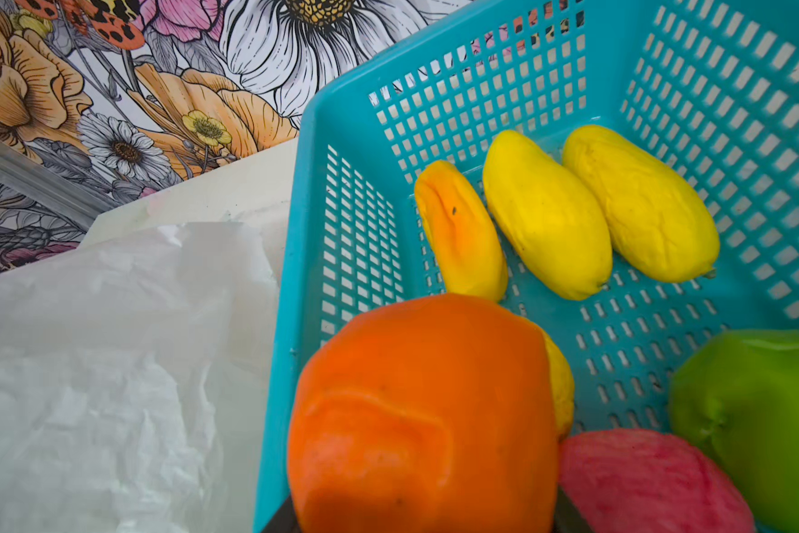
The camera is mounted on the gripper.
From the tips of the fingers, how far is it to the red fruit located at (650,485)?
Answer:
Distance is 3.6 in.
From the tips of the fingers, how far is it to the green fruit located at (777,429)?
Answer:
Distance is 4.8 in.
From the tips of the fingers, how far is it to the long yellow fruits?
Answer:
Distance is 5.5 in.
